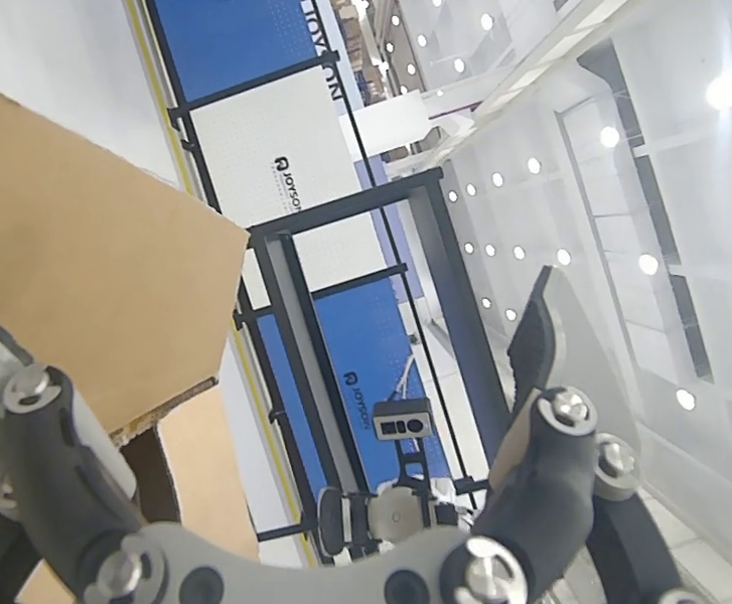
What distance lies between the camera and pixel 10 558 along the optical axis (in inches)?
2.91

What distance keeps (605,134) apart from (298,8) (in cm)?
348.5

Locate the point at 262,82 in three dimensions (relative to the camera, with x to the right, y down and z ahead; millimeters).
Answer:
(-659, -1414, 2931)

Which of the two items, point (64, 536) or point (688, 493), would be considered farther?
point (688, 493)

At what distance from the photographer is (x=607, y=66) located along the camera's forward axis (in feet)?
15.294

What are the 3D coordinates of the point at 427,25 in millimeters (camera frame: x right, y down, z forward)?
(745, -3254, 5480)

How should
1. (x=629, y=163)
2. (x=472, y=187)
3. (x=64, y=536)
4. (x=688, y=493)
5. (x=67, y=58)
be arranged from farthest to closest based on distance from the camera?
(x=472, y=187) > (x=688, y=493) > (x=629, y=163) > (x=67, y=58) > (x=64, y=536)

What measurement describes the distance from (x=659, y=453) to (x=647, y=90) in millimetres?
4088

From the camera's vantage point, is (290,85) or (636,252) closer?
(290,85)

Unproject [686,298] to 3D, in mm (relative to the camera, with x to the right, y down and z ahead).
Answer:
(3159, -43, 5075)

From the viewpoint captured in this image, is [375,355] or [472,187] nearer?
[375,355]

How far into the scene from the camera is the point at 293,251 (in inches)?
47.13

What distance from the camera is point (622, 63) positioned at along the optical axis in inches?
176.11

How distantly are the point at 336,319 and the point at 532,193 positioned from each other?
4.230m

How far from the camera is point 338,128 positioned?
118.12 inches

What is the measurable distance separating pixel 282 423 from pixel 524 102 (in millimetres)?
4632

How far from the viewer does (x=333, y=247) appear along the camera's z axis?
10.368 ft

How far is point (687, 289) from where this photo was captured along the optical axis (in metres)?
5.082

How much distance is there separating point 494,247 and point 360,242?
454.1 centimetres

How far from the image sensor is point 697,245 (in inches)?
181.28

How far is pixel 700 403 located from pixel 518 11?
4379 mm

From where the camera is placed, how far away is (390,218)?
3201 mm

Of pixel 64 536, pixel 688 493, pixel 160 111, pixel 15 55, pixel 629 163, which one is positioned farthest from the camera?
pixel 688 493
